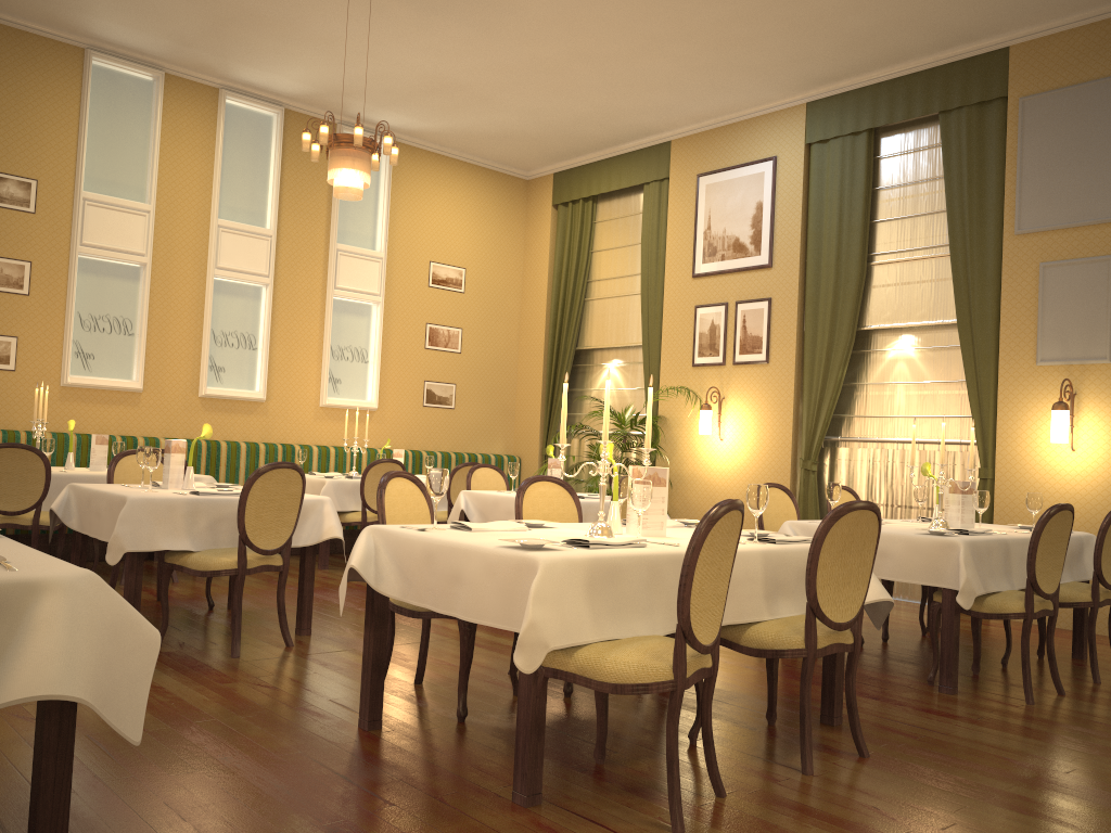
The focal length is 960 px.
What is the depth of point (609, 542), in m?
3.27
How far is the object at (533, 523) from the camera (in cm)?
397.7
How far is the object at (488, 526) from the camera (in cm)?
371.3
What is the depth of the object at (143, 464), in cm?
545.2
